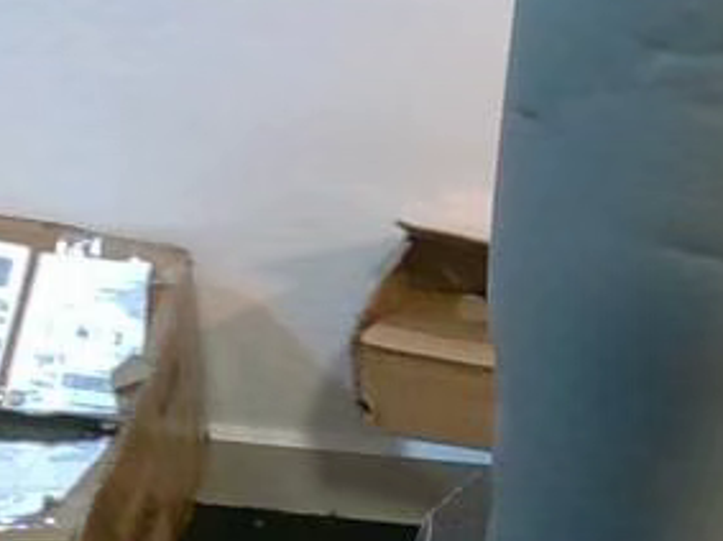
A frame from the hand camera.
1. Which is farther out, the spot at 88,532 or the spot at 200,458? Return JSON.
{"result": "spot at 200,458"}
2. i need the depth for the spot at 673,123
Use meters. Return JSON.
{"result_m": 0.059}
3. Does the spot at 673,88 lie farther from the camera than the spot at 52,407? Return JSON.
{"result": false}
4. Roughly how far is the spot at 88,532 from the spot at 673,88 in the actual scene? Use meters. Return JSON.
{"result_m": 0.660}
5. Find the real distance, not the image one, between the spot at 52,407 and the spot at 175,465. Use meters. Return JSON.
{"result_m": 0.136}
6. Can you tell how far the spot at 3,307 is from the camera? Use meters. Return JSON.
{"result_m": 0.805}
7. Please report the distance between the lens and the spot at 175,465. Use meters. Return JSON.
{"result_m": 0.860}
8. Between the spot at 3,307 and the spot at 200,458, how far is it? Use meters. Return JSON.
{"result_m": 0.218}
